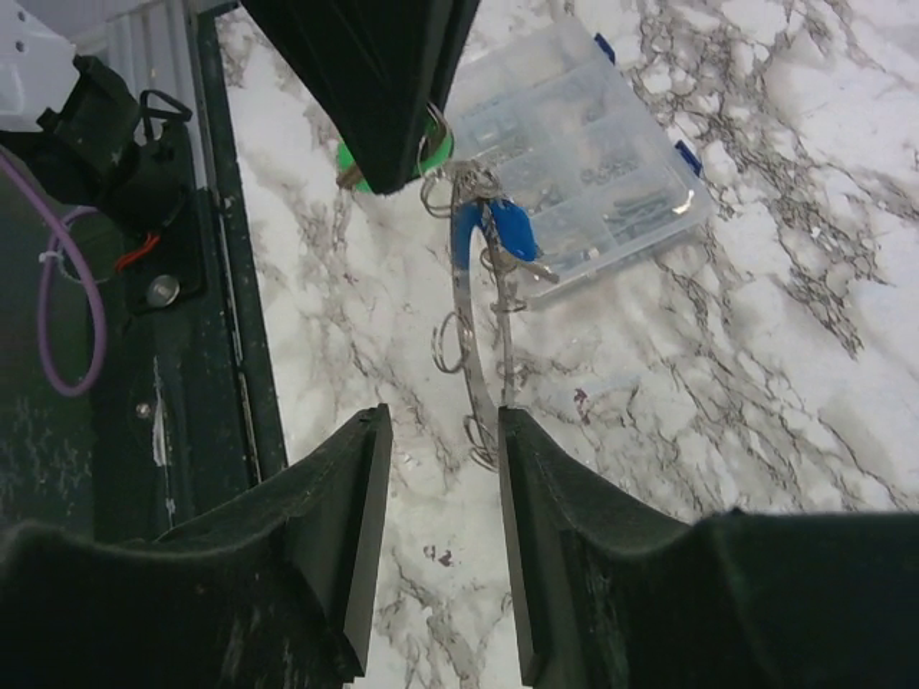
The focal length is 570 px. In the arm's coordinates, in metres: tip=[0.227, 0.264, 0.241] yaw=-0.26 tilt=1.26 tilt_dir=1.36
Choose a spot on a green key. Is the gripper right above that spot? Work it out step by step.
Green key: pixel (441, 145)
Where the gripper would land: (521, 513)
Error right in the picture ≈ 0.000 m
Error up in the picture ≈ 0.093 m
Picture right, in the arm's axes = (cos(yaw), sin(yaw)) = (cos(-0.26), sin(-0.26)) = (0.966, -0.257)
Picture up, in the arm's axes = (-sin(yaw), cos(yaw)) = (0.257, 0.966)
Move = error right × picture right + error up × picture up = 0.000 × (0.966, -0.257) + 0.093 × (0.257, 0.966) = (0.024, 0.090) m
New position = tip + move = (0.227, 0.264) + (0.024, 0.090) = (0.251, 0.354) m
Length of the move = √(0.024² + 0.090²) = 0.093 m
Lined up (within 0.02 m)? 0.093 ≥ 0.02, so no
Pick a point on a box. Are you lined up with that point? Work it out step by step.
Box: pixel (575, 144)
Where the gripper would land: (521, 513)
Error right in the picture ≈ 0.057 m
Error up in the picture ≈ 0.272 m
Picture right, in the arm's axes = (cos(yaw), sin(yaw)) = (cos(-0.26), sin(-0.26)) = (0.966, -0.257)
Picture up, in the arm's axes = (-sin(yaw), cos(yaw)) = (0.257, 0.966)
Move = error right × picture right + error up × picture up = 0.057 × (0.966, -0.257) + 0.272 × (0.257, 0.966) = (0.125, 0.248) m
New position = tip + move = (0.227, 0.264) + (0.125, 0.248) = (0.352, 0.512) m
Length of the move = √(0.125² + 0.248²) = 0.278 m
Lined up (within 0.02 m)? 0.278 ≥ 0.02, so no
